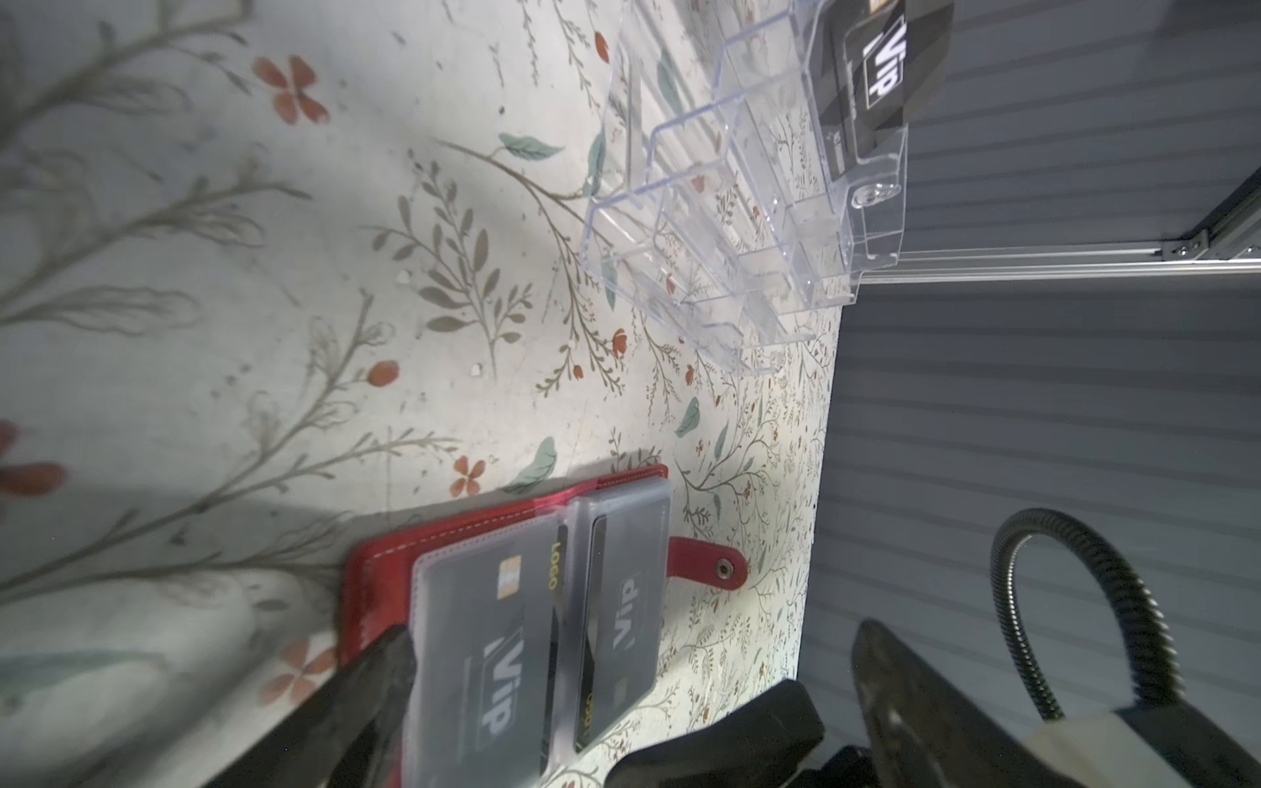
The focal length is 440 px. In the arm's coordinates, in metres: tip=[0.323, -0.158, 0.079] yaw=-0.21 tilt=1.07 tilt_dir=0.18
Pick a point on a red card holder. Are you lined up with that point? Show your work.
Red card holder: at (381, 567)
Going straight down, the gripper lands at: (472, 579)
Error right in the image ≈ -0.021 m
Error up in the image ≈ 0.011 m
Image right, in the arm's axes = (cos(yaw), sin(yaw)) = (cos(-0.21), sin(-0.21)) = (0.978, -0.208)
Image up, in the arm's axes = (-sin(yaw), cos(yaw)) = (0.208, 0.978)
Move = error right * image right + error up * image up = -0.021 * (0.978, -0.208) + 0.011 * (0.208, 0.978) = (-0.018, 0.015) m
Goal = tip + move = (0.323, -0.158) + (-0.018, 0.015) = (0.305, -0.143) m
Distance to move = sqrt((-0.018)^2 + 0.015^2) = 0.023 m
Lined up (within 0.02 m)? 0.023 >= 0.02, so no
